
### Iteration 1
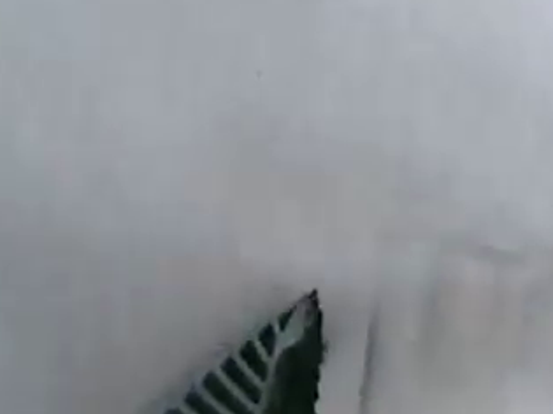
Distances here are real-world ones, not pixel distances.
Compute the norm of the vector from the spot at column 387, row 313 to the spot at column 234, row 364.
2.5cm

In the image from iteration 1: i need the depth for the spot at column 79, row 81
12.0cm

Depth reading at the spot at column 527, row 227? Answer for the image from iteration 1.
12.2cm


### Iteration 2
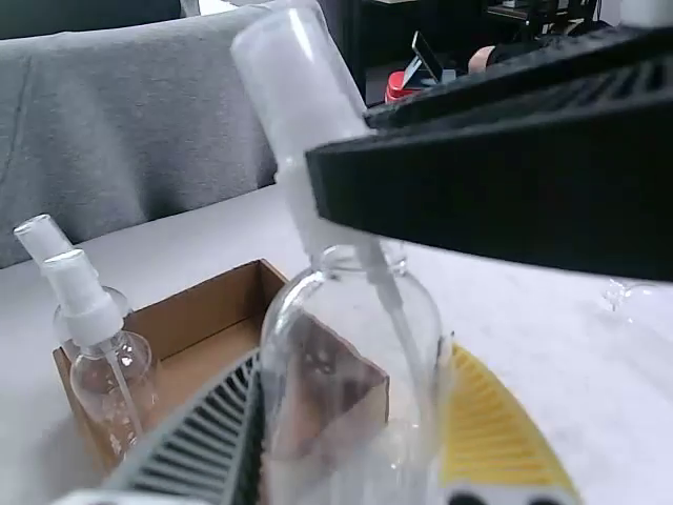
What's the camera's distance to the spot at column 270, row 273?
38.6cm

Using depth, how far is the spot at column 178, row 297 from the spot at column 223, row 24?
25.7cm

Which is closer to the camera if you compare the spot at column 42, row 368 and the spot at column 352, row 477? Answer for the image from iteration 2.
The spot at column 352, row 477

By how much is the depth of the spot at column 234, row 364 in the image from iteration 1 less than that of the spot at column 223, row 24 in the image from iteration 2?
33.2cm


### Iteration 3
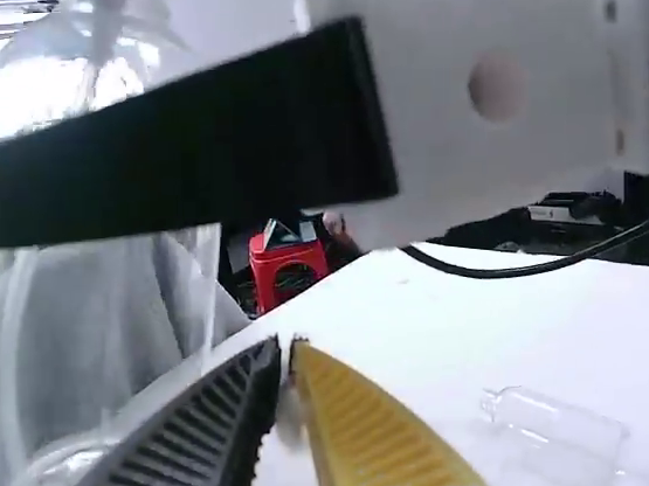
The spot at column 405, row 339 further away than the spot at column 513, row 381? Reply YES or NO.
YES


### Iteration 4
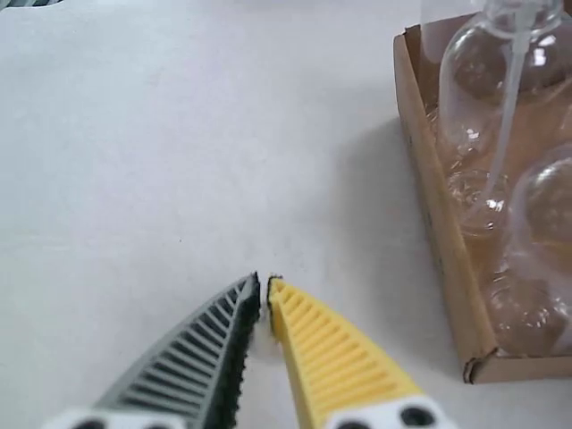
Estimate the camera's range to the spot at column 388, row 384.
8.8cm

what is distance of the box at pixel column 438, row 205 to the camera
15.4cm

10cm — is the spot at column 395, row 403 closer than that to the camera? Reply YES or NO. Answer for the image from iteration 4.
YES

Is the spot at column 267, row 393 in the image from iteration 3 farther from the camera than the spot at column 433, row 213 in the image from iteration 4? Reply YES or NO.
NO

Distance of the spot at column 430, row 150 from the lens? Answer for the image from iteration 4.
16.2cm

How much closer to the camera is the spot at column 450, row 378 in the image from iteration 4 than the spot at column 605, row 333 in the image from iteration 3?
34.5cm

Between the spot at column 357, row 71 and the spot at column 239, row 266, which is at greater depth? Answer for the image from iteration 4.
The spot at column 357, row 71

